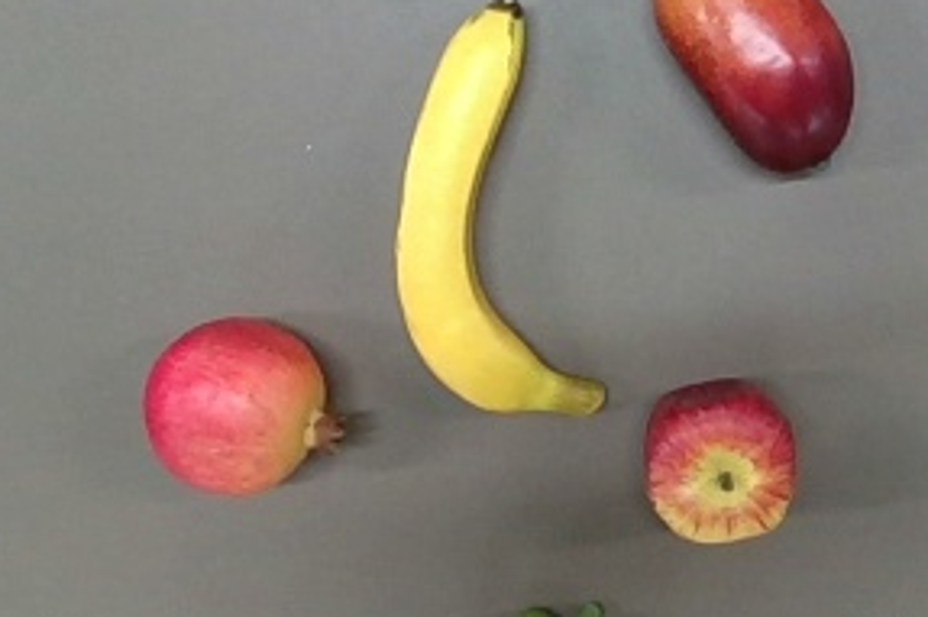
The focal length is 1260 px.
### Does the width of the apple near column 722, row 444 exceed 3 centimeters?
Yes

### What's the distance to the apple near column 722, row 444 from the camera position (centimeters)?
52.1 centimeters

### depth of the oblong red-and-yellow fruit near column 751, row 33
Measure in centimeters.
51.0 centimeters

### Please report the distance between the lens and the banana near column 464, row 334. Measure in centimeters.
55.4 centimeters

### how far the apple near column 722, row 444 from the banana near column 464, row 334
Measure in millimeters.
122 millimeters

